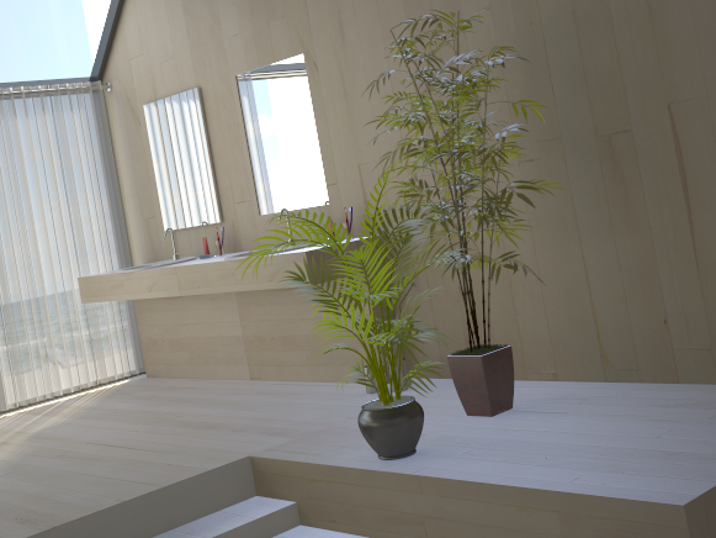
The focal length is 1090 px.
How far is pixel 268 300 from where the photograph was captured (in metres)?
6.48

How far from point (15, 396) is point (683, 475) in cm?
480

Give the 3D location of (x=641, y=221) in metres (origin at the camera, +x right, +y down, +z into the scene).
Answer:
(1.21, -0.21, 4.70)

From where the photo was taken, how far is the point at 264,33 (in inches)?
248

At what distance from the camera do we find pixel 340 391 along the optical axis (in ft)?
19.2

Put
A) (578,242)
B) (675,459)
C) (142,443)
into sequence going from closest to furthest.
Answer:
(675,459) < (578,242) < (142,443)

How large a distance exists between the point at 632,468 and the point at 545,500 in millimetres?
314

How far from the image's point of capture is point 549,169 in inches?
197

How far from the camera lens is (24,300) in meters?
7.15

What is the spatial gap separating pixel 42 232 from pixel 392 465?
3.90 m

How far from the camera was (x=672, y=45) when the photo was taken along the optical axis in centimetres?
444

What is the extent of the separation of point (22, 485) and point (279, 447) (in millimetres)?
1170

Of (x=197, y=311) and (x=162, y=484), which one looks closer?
(x=162, y=484)

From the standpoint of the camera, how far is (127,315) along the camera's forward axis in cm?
763

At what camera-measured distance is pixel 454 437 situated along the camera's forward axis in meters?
4.46

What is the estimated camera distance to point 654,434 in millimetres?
3998

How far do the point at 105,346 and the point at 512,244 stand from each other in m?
3.43

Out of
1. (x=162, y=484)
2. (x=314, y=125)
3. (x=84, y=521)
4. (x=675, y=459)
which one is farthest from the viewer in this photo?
(x=314, y=125)

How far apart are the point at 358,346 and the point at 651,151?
205 centimetres

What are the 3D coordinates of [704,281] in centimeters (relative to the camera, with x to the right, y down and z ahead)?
(142, 5, 455)

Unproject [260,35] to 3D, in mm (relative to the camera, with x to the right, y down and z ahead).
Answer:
(-574, -1374, 6315)

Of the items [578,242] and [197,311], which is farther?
[197,311]

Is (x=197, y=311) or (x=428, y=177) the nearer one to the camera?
(x=428, y=177)
